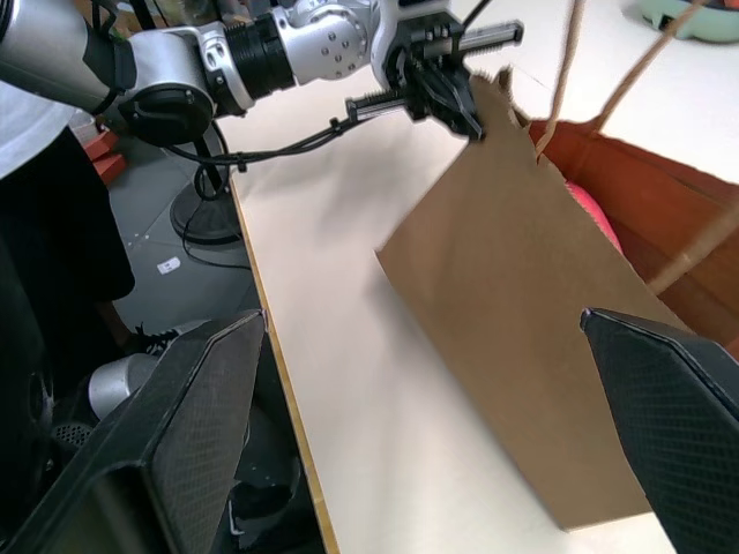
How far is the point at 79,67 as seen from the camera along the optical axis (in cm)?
28.7

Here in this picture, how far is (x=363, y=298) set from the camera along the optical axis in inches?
14.08

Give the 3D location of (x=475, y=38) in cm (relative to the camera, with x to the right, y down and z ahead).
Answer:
(6.8, -14.7, 28.3)

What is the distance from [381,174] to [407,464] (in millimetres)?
276

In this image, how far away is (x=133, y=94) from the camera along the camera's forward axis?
0.313 metres

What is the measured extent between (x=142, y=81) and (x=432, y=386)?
287mm

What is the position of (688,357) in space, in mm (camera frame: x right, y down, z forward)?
(49, 12, 69)

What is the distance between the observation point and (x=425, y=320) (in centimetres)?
29.9

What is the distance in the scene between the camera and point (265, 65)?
0.347 meters

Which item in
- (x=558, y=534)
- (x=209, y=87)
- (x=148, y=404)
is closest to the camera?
(x=148, y=404)

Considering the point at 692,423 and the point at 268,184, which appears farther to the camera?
the point at 268,184

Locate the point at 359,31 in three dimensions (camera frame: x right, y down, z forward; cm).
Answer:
(-0.5, -18.1, 34.0)

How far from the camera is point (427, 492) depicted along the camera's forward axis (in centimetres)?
26.6

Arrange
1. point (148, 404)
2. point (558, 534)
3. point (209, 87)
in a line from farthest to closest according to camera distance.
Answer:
point (209, 87) > point (558, 534) > point (148, 404)

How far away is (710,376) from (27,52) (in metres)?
0.350

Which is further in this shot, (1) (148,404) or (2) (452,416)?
(2) (452,416)

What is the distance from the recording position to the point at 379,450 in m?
0.282

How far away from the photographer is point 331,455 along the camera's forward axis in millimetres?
281

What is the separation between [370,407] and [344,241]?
15.5cm

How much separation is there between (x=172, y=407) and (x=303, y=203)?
38.7cm

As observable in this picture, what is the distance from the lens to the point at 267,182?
18.05 inches

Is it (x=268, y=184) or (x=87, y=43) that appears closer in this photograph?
(x=87, y=43)

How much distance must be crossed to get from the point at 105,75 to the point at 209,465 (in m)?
0.321
